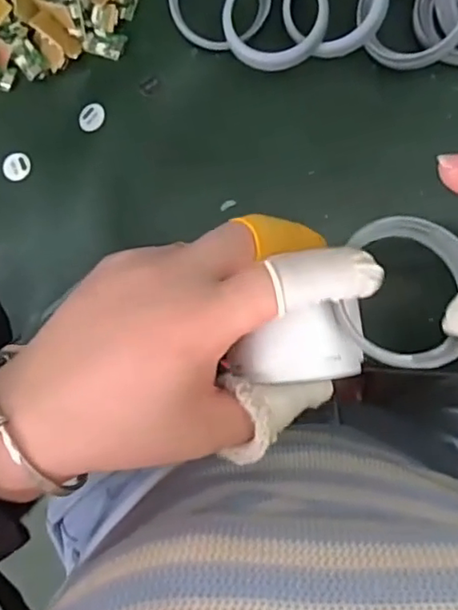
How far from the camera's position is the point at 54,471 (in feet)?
0.737

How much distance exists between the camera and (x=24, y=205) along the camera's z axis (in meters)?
0.354

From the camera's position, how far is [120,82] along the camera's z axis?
34.9cm

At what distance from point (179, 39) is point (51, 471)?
25.6 cm

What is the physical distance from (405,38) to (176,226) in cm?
17.5

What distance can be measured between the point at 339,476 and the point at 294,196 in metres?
0.167

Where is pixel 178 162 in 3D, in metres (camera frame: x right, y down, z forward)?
(-0.031, -0.087, 0.359)

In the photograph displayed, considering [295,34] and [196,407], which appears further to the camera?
[295,34]

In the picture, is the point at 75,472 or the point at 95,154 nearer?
the point at 75,472

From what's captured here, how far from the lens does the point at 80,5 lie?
340mm

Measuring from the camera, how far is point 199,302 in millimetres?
214

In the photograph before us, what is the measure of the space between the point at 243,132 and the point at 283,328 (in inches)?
6.65

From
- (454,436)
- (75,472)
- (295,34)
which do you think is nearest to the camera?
(75,472)

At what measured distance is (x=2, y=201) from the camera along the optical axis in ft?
1.163

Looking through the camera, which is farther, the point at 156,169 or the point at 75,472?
the point at 156,169

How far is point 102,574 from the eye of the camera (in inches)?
8.94

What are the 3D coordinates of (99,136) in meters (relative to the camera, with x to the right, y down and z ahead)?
(-0.079, -0.103, 0.352)

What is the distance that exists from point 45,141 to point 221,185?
0.112 meters

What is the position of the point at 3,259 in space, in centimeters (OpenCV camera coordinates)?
(-13.8, -2.8, 35.5)

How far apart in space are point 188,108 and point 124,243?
9.2 centimetres

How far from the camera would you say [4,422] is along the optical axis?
220 mm

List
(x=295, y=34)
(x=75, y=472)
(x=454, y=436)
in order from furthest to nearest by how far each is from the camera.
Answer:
(x=454, y=436), (x=295, y=34), (x=75, y=472)

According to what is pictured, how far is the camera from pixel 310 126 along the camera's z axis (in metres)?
0.359
